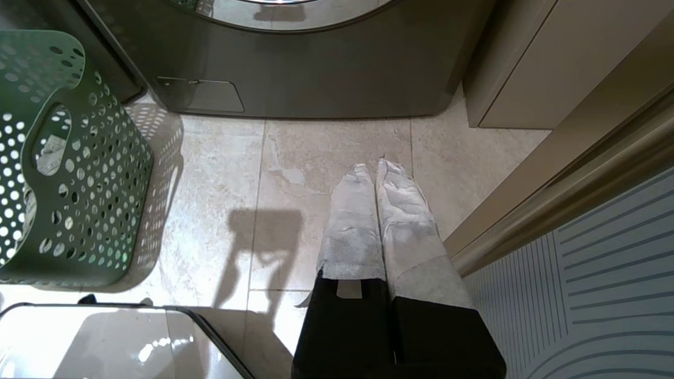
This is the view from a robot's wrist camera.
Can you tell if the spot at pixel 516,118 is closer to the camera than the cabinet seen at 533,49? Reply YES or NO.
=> NO
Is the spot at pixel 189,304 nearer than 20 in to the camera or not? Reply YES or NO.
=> NO
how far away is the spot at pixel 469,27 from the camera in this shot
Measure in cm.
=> 66.3 cm
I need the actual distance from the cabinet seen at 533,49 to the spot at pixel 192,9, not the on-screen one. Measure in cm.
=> 57.9 cm
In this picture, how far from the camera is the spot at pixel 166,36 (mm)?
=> 703 mm
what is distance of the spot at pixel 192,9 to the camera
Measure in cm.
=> 62.7 cm
